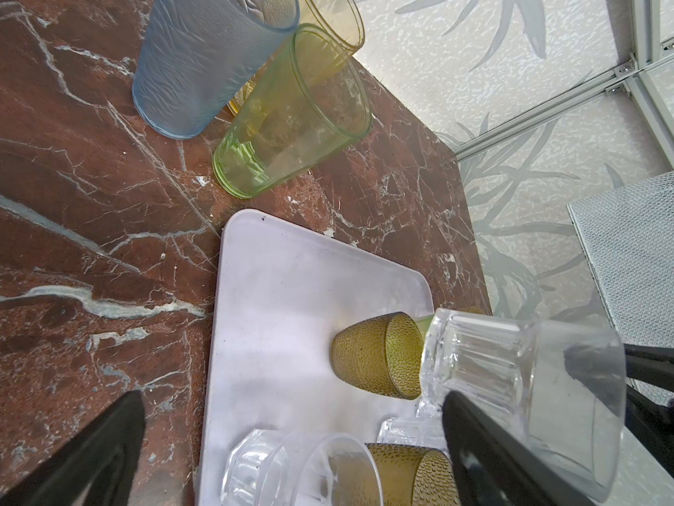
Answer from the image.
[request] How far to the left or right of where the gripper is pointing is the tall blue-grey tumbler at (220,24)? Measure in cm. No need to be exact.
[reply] Left 4 cm.
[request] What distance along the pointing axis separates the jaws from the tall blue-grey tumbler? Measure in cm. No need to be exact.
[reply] 14 cm.
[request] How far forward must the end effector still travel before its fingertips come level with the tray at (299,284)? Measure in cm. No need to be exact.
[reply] 21 cm.
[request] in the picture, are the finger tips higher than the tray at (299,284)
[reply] No.
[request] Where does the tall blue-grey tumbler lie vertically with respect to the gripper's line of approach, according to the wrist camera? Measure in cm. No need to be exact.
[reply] Up 12 cm.
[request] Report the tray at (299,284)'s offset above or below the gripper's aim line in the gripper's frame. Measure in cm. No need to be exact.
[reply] Down 10 cm.
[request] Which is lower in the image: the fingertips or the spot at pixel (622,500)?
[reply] The spot at pixel (622,500).
